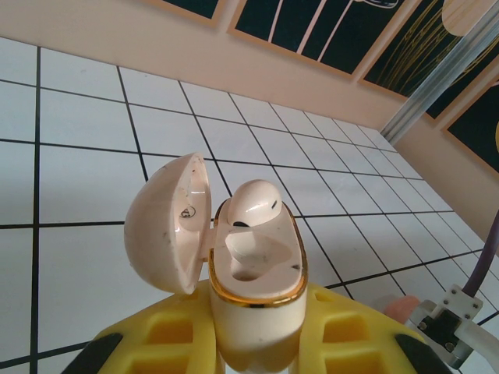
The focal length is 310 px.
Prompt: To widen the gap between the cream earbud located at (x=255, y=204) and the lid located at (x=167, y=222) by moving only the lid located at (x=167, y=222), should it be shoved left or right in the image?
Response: Left

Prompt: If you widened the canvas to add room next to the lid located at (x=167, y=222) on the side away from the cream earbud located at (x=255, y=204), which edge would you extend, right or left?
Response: Left

